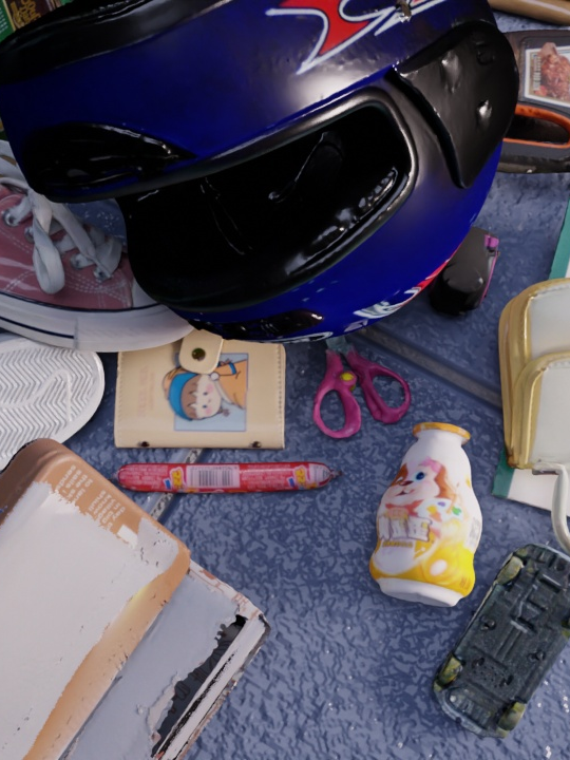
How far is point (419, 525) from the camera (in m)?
0.567
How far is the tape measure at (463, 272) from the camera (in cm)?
64.9
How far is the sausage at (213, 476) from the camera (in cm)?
64.0
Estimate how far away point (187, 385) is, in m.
0.649
